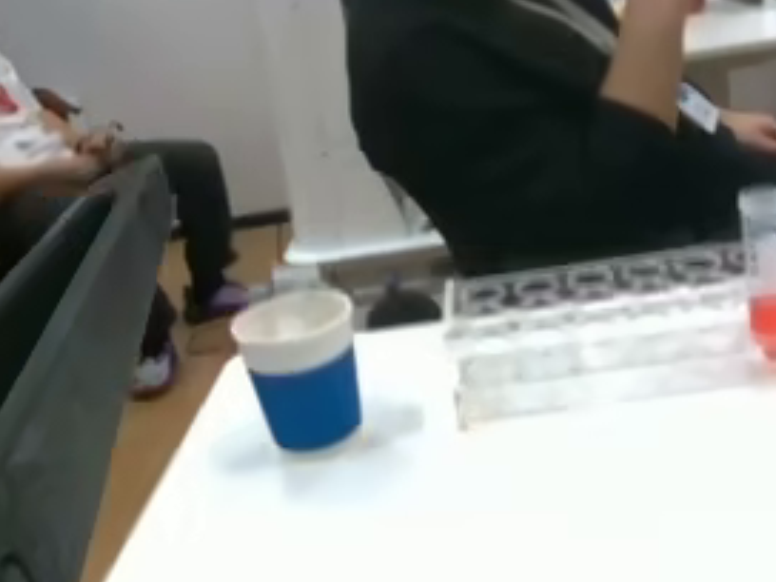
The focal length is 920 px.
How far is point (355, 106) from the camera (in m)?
1.08
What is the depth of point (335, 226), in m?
2.30
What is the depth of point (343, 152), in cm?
222.3
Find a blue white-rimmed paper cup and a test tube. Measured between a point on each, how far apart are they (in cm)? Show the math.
Blue white-rimmed paper cup: pixel (295, 332), depth: about 60.6 cm
Test tube: pixel (766, 201), depth: about 56.9 cm
Difference across the image: about 30.9 cm
Depth difference = 60.6 - 56.9 = 3.7 cm
Straight-line distance = sqrt(difference across the image^2 + depth difference^2) = sqrt(30.9^2 + 3.7^2) = 31.1 cm
